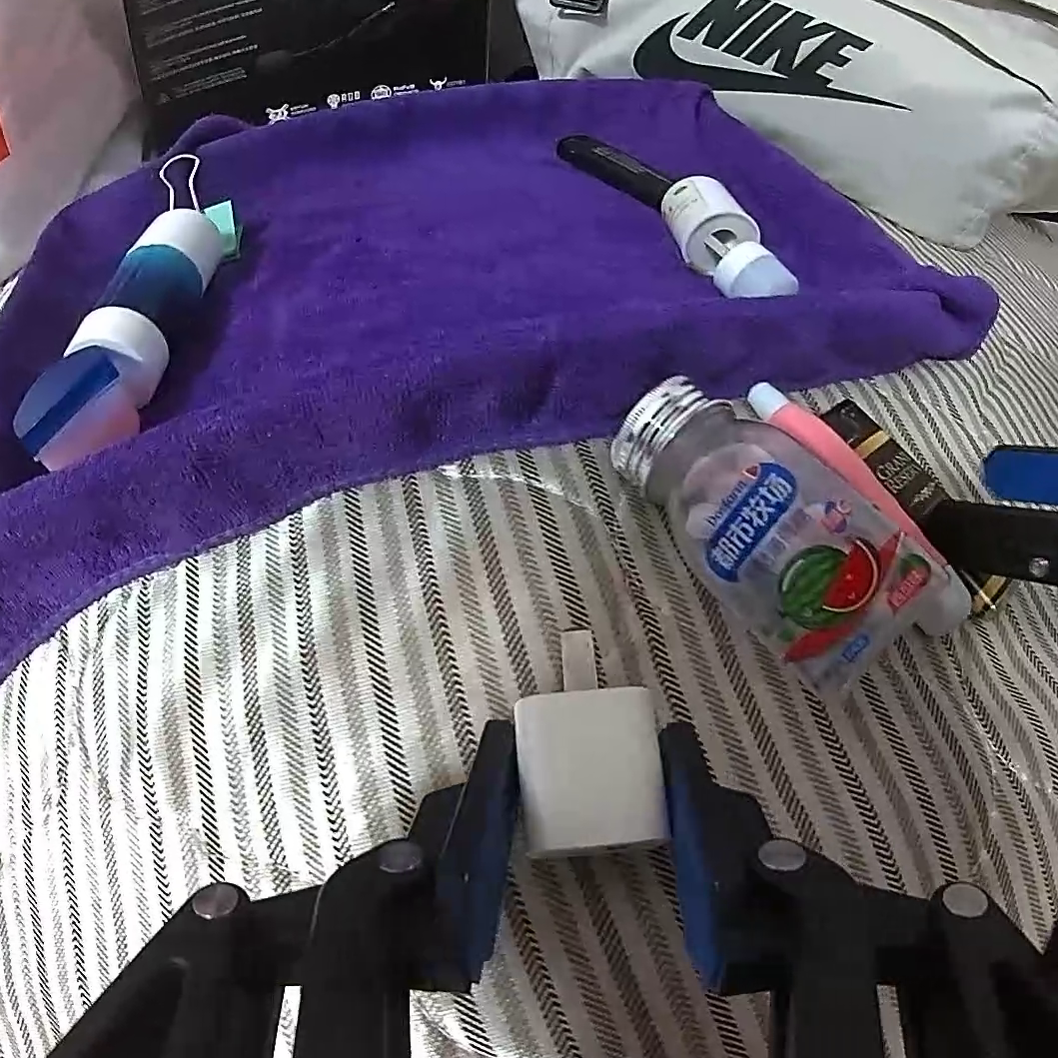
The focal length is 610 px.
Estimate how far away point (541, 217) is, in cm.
21.4
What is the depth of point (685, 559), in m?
0.147
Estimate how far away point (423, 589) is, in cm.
14.2
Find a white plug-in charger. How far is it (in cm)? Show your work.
Position in the image: (586, 740)
Edge pixels: (518, 750), (656, 733)
Span in pixels = sqrt((656 - 518)^2 + (750 - 733)^2) = 139 px
True span: about 2.4 cm
Depth = focal length * true span / span in pixels = 610 * 2.4 / 139 = 10.5 cm
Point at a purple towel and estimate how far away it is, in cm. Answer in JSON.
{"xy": [432, 294], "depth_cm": 18.6}
